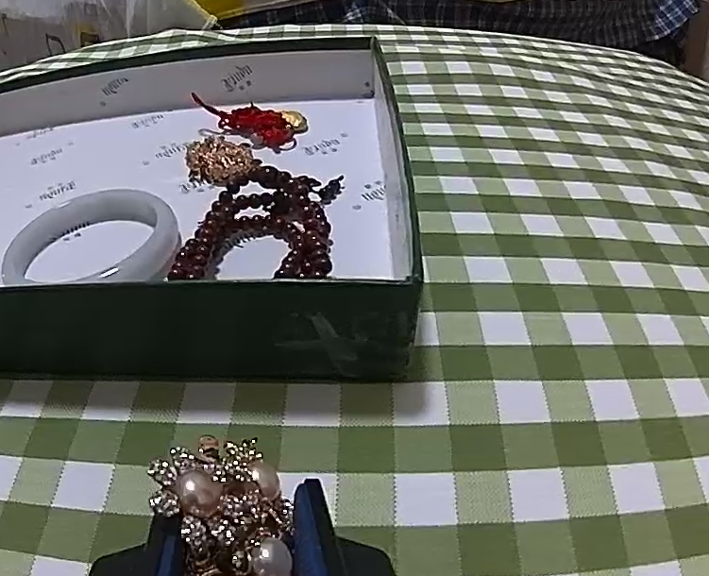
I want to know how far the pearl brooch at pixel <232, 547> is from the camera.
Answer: 10.5 cm
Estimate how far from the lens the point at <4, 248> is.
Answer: 21.3 cm
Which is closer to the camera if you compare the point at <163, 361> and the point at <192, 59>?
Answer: The point at <163, 361>
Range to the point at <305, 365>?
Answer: 15.4 cm
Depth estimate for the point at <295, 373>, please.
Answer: 15.6 cm
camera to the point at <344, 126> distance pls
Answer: 28.6 cm
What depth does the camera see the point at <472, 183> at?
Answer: 24.4 cm
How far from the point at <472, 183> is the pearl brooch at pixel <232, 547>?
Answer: 18.5 cm
